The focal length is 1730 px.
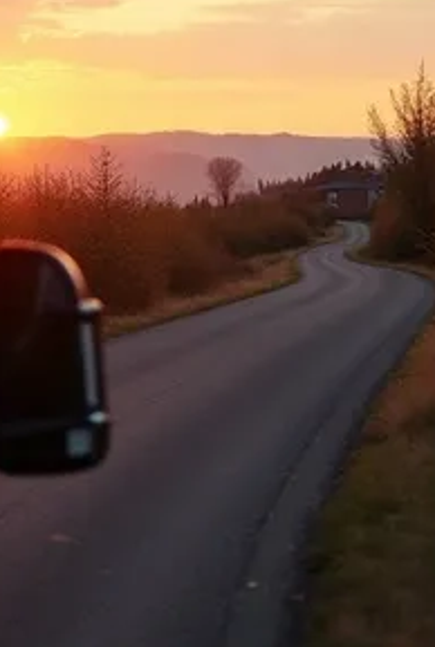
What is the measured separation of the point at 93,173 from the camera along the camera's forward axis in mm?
36241

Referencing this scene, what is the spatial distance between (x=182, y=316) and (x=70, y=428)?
29792 mm

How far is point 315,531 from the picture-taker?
35.0 feet

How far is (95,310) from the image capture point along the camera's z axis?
2.57 meters

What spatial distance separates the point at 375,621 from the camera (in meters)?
8.17

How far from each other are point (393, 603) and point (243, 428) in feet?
23.4

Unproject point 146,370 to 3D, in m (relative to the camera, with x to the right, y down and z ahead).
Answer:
(-0.85, 0.57, 20.92)

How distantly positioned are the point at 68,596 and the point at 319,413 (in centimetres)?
851

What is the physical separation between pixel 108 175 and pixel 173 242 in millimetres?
8944

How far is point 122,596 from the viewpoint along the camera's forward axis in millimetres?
8773

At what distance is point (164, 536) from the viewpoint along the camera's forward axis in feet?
34.3

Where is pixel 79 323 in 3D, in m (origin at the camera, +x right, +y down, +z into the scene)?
(-0.20, 0.00, 2.52)

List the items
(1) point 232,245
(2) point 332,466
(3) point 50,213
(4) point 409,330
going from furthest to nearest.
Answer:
(1) point 232,245, (3) point 50,213, (4) point 409,330, (2) point 332,466

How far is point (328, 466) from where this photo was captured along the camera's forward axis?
13.5 m

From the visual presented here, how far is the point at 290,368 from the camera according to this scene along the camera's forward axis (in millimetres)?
21791

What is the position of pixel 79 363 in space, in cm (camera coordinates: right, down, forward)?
(-20, 6, 255)

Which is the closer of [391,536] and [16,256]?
[16,256]

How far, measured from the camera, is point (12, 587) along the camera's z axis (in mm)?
8898

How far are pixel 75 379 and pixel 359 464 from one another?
10.9 metres

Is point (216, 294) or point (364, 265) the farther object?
point (364, 265)

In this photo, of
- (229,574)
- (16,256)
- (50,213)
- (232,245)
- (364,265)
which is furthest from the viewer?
(232,245)

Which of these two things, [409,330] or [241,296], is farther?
[241,296]

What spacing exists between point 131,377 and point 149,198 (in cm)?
2413
